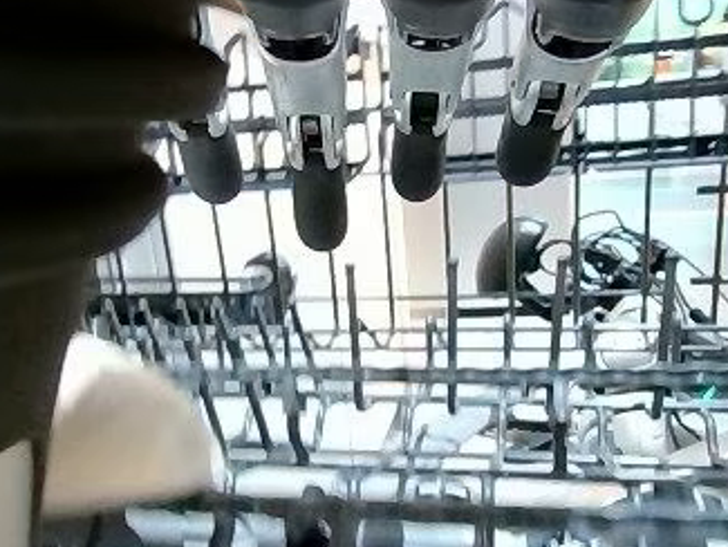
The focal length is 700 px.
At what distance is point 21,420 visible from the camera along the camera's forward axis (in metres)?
0.07

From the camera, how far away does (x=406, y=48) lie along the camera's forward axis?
145mm

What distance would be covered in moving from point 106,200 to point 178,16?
0.051 ft

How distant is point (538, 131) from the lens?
168 millimetres

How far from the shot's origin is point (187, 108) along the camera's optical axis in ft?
0.21

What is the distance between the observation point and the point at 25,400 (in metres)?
0.07

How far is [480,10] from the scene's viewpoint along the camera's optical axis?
4.44 inches

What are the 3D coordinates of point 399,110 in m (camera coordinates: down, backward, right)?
(-0.038, -0.179, 0.008)

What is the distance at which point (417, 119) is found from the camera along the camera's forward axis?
0.580 ft

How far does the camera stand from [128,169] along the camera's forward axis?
0.204 ft

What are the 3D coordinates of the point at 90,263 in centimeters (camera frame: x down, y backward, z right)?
(-0.1, -6.5, -2.5)

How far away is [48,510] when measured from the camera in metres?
0.11

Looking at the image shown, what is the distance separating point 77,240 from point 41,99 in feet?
0.04

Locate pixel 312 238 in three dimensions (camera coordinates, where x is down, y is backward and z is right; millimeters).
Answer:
(-9, -186, -14)
